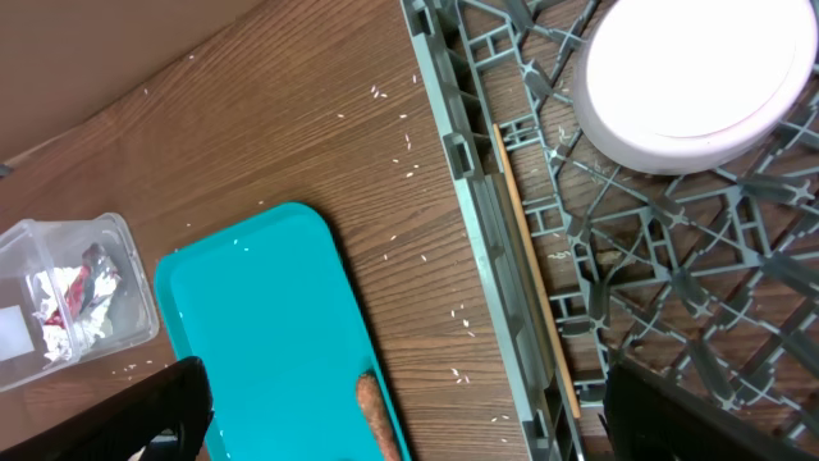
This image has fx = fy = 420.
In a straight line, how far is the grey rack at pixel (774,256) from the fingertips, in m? 0.297 m
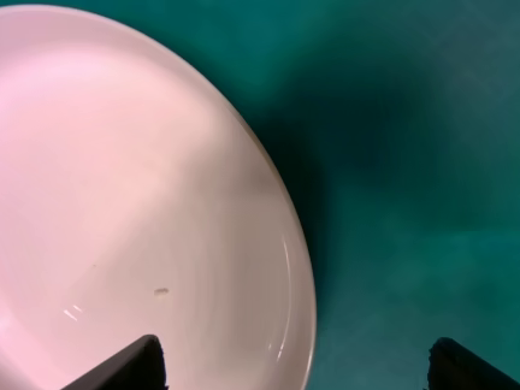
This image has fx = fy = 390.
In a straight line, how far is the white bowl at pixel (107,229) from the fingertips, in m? 0.101 m
